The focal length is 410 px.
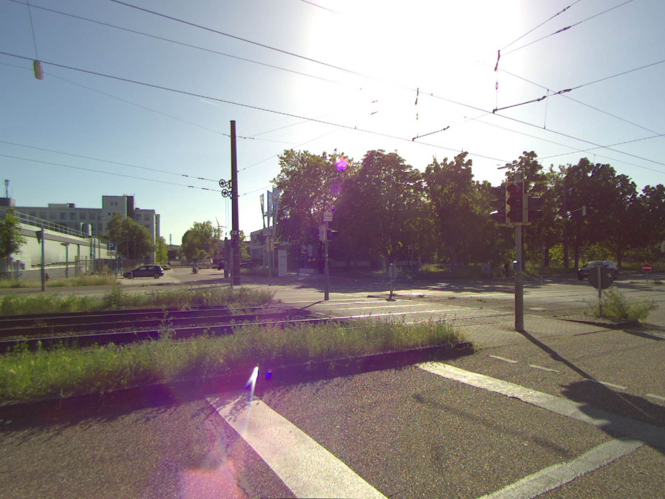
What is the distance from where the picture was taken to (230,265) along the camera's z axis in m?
24.8

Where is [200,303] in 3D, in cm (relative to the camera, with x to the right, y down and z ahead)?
(-400, 158, 1215)

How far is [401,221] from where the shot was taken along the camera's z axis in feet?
137

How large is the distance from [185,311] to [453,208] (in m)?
35.6

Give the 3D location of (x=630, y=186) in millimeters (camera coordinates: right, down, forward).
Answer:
(42627, -8630, 61248)

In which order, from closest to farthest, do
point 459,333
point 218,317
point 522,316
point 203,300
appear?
point 459,333, point 218,317, point 522,316, point 203,300

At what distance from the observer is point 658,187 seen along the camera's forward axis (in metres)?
68.3

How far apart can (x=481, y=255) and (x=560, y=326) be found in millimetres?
42401

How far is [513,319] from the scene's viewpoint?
9.08 m

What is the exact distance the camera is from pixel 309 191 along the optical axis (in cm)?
5422

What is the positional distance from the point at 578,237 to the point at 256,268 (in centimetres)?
4214

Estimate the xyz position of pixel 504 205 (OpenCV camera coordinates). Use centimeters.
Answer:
(377, -94, 922)

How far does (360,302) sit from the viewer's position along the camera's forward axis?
13.7 meters

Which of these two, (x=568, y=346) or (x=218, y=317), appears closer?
(x=568, y=346)

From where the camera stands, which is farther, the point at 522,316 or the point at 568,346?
the point at 522,316

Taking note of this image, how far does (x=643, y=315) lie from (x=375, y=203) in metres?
29.1

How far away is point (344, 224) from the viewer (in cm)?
4163

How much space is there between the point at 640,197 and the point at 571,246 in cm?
2627

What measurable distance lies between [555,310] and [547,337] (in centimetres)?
474

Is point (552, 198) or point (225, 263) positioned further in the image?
point (552, 198)

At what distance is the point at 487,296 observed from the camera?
16.9 metres

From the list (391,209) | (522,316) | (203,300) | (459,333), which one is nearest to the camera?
(459,333)

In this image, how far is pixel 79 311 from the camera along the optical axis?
10311 mm
